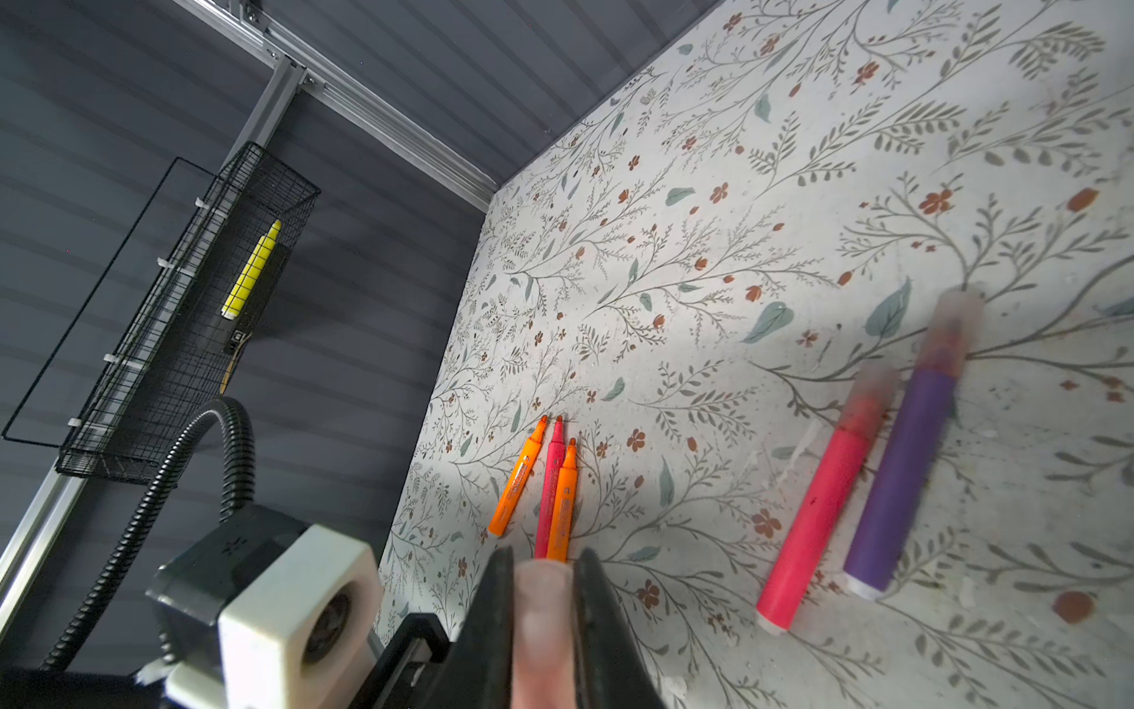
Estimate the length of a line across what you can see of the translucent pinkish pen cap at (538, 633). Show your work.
Real size: about 1.0 cm
Edge pixels: (512, 633), (573, 633)
Size in the image = 573 - 512 = 61 px
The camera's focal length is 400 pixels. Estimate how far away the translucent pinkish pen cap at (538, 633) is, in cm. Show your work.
Depth = focal length * real size / size in the image = 400 * 1.0 / 61 = 6.6 cm
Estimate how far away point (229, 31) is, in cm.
59.9
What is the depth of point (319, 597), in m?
0.099
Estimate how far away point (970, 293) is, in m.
0.185
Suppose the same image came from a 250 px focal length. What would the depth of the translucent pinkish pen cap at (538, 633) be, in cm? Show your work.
Depth = focal length * real size / size in the image = 250 * 1.0 / 61 = 4.1 cm
